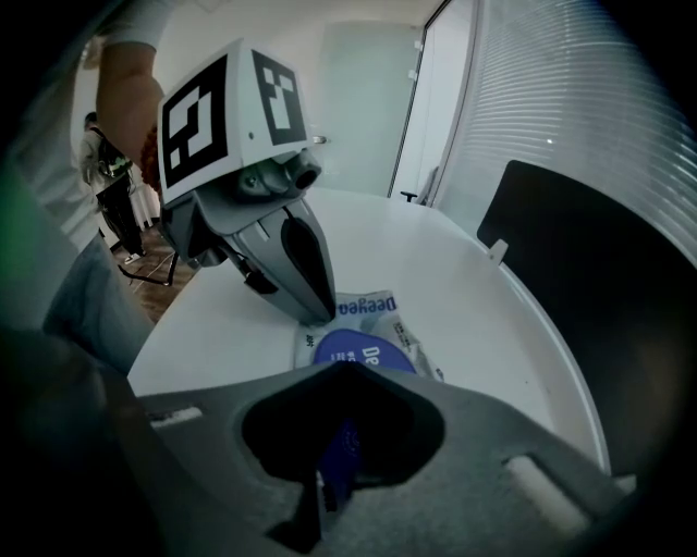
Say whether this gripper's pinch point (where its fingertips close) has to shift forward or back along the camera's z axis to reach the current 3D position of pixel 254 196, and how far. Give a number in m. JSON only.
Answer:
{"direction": "back", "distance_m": 0.031}

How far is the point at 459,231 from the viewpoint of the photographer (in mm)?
449

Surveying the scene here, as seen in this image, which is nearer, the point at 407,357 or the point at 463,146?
the point at 407,357

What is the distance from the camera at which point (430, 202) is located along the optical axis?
66.1cm

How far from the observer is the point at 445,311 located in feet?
0.618

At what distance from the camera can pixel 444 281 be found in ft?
0.771

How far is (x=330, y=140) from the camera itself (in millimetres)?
1194

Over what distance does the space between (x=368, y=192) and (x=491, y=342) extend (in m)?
1.547

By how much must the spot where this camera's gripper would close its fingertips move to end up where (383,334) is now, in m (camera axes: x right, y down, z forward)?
(0.036, -0.005, 0.030)

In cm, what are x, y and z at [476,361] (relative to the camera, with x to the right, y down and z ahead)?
(13.3, 8.8, 13.8)

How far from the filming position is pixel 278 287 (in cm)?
10.1

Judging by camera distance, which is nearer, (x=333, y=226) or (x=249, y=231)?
(x=249, y=231)

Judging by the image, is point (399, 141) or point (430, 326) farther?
point (399, 141)

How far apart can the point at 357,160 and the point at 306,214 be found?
1.498m

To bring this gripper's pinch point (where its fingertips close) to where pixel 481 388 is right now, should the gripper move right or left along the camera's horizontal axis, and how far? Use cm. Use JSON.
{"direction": "right", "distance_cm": 13.4}

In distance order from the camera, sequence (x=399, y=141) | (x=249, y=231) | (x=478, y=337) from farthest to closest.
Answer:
(x=399, y=141) > (x=478, y=337) > (x=249, y=231)

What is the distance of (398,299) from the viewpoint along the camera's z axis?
0.635 ft

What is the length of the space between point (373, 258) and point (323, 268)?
4.85 inches

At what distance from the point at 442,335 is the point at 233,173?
0.721ft

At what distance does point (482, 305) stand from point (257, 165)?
297 millimetres

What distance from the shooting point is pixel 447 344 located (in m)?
0.153

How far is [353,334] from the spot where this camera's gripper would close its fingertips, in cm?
2.9

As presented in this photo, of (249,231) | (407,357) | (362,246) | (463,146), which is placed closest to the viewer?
(249,231)

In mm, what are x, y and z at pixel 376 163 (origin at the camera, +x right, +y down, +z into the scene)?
(223, -996, 1249)

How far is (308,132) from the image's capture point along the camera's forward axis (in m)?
0.090

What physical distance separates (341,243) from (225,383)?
0.241 m

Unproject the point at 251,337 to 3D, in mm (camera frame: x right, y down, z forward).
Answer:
(-89, 53, 129)
